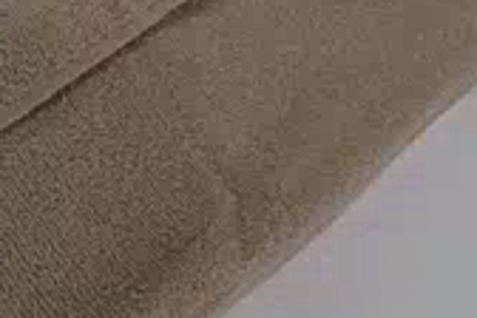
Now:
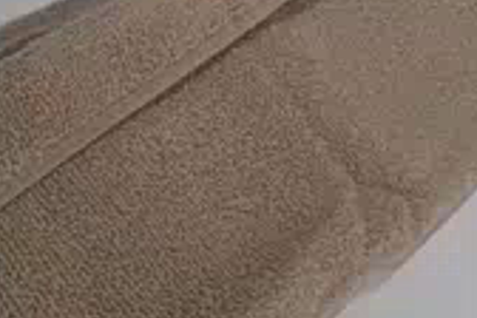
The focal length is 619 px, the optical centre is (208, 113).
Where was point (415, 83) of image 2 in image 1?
[306, 87]
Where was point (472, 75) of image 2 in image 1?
[366, 76]
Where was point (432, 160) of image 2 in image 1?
[316, 166]
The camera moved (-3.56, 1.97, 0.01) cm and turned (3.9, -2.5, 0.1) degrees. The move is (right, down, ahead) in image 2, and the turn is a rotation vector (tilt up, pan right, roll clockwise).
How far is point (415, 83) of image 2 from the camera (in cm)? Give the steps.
Same point in image 1: (306, 87)
Lens distortion: small
Without the rotation = (306, 87) rotated by (-3.9, 2.5, -0.1) degrees = (334, 129)
Shift in x = 334 - 415 = -81 px
Pixels from centre = 334 - 208 = 126 px
Depth = (focal length × move right - pixels from centre × move ahead) / shift = (619 × (-3.56) - 126 × 0.01) / (-81) = (-2203.64 - 1.26) / (-81) = -2204.9 / (-81) = 27.2 cm
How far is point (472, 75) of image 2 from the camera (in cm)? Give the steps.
Same point in image 1: (366, 76)
Lens distortion: small
Without the rotation = (366, 76) rotated by (-3.9, 2.5, -0.1) degrees = (395, 118)
Shift in x = 395 - 472 = -77 px
Pixels from centre = 395 - 208 = 187 px
Depth = (focal length × move right - pixels from centre × move ahead) / shift = (619 × (-3.56) - 187 × 0.01) / (-77) = (-2203.64 - 1.87) / (-77) = -2205.51 / (-77) = 28.6 cm
